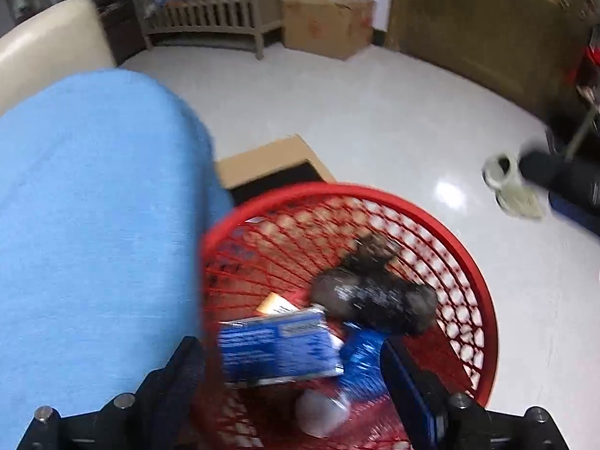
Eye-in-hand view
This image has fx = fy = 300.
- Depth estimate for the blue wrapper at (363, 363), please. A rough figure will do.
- Approximately 10 in.
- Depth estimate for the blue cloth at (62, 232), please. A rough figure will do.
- Approximately 7 in.
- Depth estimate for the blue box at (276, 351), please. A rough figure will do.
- Approximately 9 in.
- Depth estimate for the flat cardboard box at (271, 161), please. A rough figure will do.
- Approximately 17 in.
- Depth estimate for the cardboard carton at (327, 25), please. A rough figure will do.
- Approximately 53 in.
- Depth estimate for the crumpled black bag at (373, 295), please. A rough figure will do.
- Approximately 10 in.
